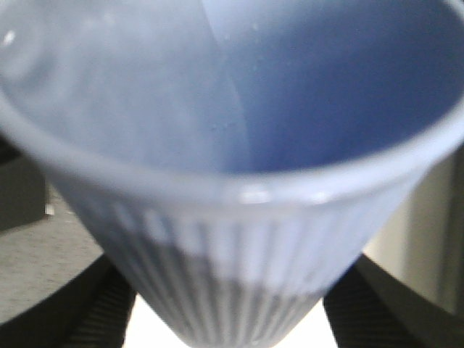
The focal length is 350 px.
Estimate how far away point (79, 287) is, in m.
0.08
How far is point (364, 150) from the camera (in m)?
0.10
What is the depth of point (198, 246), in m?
0.06
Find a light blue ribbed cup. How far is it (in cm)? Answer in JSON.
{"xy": [233, 144], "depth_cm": 12.9}
